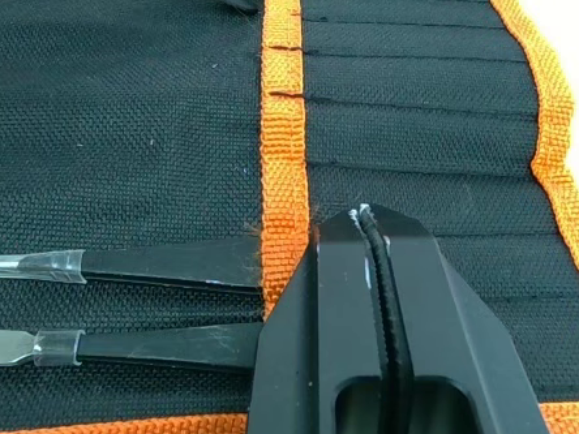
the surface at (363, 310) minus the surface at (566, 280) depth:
-3.9 cm
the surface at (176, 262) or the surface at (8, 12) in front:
the surface at (176, 262)
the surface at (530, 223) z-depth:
11.2 cm
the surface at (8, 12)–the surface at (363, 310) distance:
13.3 cm
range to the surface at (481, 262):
10.4 cm
